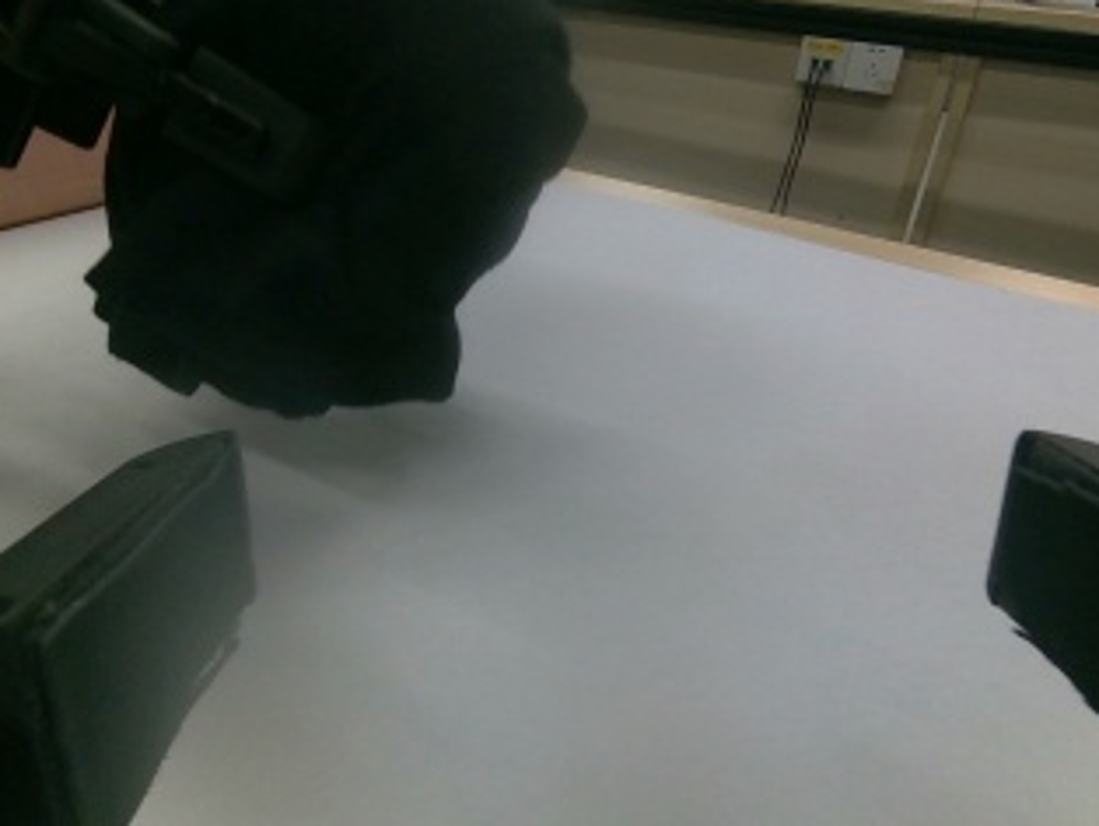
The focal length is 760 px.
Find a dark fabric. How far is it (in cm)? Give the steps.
Pixel: (274, 299)
Edge pixels: (110, 201), (533, 201)
Span in the image = 533 - 110 = 423 px
Physical span: about 11.4 cm
Depth = focal length * physical span / span in the image = 760 * 11.4 / 423 = 20.5 cm
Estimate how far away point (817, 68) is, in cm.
135.5
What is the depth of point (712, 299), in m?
0.377
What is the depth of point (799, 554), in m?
0.223
